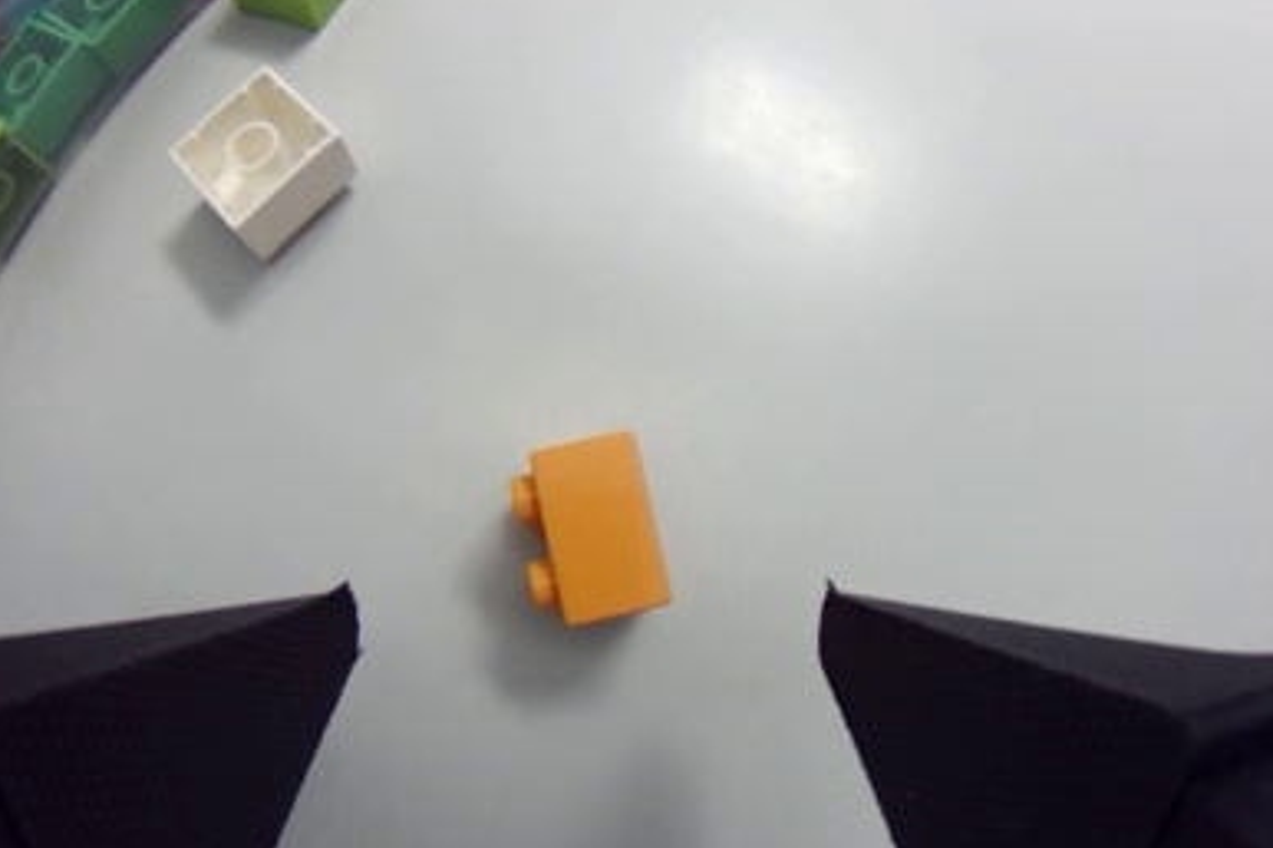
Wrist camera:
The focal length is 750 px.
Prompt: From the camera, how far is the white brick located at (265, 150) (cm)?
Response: 15.2 cm

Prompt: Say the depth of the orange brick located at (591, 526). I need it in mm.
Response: 129 mm

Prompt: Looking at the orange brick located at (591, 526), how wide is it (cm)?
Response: 2.0 cm

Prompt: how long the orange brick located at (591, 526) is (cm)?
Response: 3.2 cm

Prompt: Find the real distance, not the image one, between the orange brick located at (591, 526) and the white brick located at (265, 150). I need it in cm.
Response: 11.1 cm

